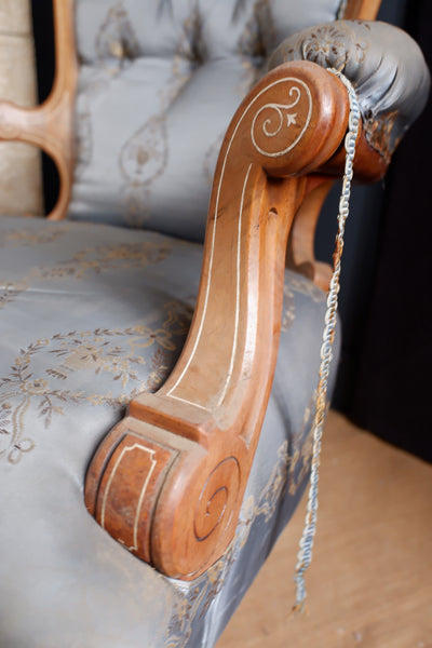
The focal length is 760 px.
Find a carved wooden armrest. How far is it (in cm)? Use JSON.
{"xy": [228, 338], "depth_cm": 45.8}
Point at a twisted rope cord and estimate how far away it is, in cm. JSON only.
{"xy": [328, 349], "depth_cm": 48.6}
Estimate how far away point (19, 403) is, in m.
0.425
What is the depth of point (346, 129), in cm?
43.7
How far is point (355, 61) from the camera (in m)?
0.470
